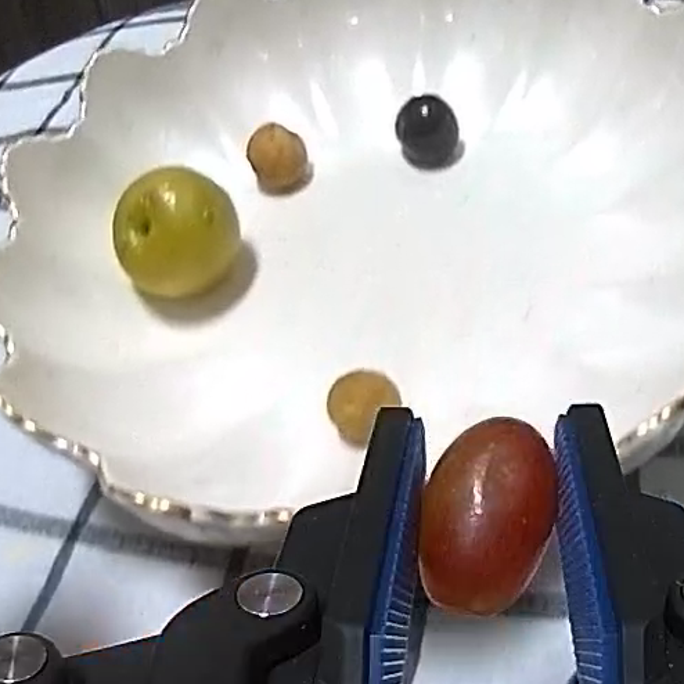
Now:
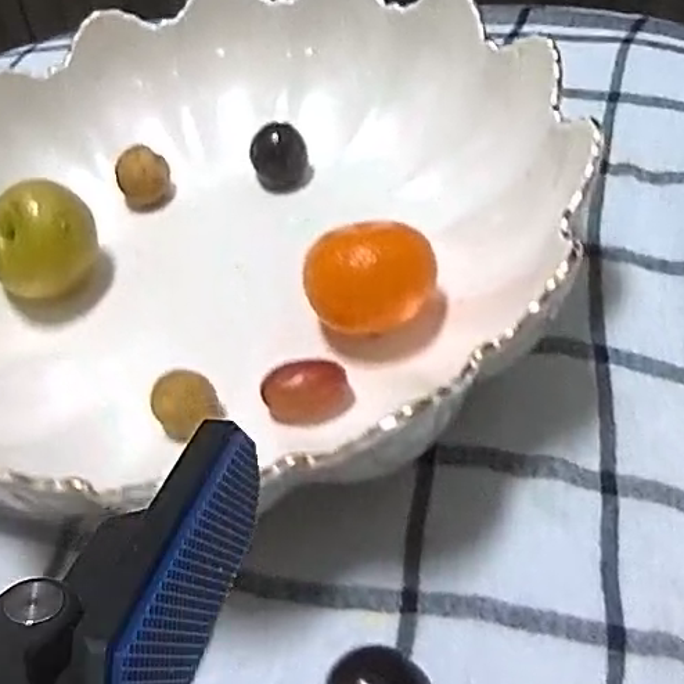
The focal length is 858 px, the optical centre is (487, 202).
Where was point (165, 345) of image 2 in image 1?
[322, 339]
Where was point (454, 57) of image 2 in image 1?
[612, 21]
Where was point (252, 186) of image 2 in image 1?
[399, 163]
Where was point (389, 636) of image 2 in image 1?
hidden
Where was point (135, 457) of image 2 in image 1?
[310, 470]
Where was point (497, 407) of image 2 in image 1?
out of view
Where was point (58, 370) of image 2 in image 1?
[205, 373]
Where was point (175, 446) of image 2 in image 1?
[356, 451]
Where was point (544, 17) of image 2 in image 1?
out of view
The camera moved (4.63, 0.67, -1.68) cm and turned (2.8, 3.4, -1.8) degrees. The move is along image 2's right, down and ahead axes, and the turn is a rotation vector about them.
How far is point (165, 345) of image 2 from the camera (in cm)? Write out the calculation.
Same point in image 1: (322, 339)
Lens distortion: too large to triangulate
Estimated depth ≈ 30.6 cm
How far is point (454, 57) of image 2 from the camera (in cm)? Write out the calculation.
Same point in image 1: (612, 21)
Lens distortion: small
Without the rotation = (612, 21) rotated by (-2.8, -3.4, 1.8) degrees = (564, 69)
Parallax in x = 564 - 454 = 110 px
Pixels from centre = 564 - 487 = 77 px
Depth = (focal length * move right - pixels from centre * move ahead) / parallax = (858 * 4.63 - 77 * (-1.68)) / 110 = (3972.54 - (-129.36)) / 110 = 4101.9 / 110 = 37.3 cm
